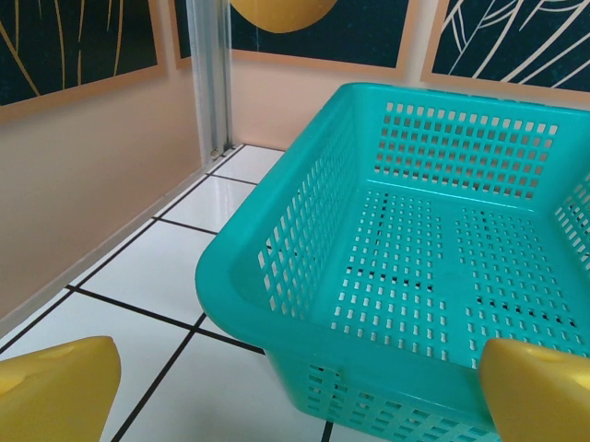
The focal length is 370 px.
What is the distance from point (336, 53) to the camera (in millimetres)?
448

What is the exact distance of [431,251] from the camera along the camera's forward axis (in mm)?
318

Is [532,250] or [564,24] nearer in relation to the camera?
[532,250]

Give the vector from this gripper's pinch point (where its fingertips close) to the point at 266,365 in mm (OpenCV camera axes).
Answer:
(-17, 52, 127)

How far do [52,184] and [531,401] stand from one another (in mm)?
354

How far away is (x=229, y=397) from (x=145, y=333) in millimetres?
74

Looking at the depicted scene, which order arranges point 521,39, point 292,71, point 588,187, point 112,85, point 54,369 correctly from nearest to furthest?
point 54,369
point 588,187
point 112,85
point 521,39
point 292,71

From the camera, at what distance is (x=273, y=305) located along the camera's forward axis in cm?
18.4

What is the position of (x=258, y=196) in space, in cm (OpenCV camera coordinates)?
(-1.7, -1.3, 18.1)

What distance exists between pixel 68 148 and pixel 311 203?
23.1cm

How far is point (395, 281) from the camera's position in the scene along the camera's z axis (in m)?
0.286

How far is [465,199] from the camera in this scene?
389 millimetres

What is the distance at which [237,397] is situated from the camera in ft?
0.669

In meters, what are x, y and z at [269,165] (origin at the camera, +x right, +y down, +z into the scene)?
(-0.029, -0.072, 0.455)

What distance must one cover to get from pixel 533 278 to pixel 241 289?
27.0cm

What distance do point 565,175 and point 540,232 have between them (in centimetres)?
6.1

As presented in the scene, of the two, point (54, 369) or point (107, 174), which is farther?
point (107, 174)

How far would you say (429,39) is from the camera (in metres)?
0.409

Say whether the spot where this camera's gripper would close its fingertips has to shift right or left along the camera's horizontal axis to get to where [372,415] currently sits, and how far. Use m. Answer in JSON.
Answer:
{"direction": "right", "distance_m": 0.034}

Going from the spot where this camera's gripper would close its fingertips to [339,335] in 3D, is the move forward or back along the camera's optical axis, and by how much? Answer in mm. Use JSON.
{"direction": "forward", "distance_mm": 17}

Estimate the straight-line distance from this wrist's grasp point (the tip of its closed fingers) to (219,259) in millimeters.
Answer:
58

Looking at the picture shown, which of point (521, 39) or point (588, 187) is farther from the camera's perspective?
point (521, 39)

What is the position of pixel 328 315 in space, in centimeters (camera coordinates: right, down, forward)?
(2.4, 6.3, 24.7)

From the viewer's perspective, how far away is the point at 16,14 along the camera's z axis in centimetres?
26.3

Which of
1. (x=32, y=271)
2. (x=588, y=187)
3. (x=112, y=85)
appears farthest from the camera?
(x=112, y=85)

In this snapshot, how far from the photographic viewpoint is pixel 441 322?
9.88 inches

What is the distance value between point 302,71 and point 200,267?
401 millimetres
